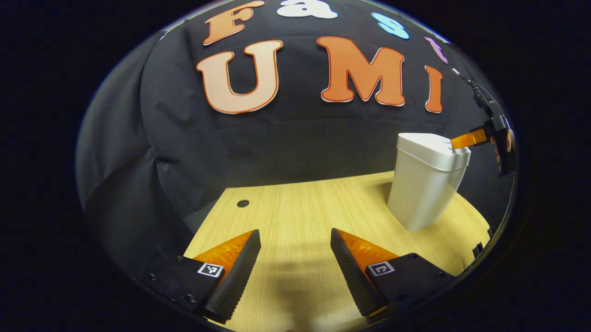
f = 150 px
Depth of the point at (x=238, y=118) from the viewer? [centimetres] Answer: 43.4
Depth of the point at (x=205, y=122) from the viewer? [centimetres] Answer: 42.9
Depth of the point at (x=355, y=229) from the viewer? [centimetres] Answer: 33.2
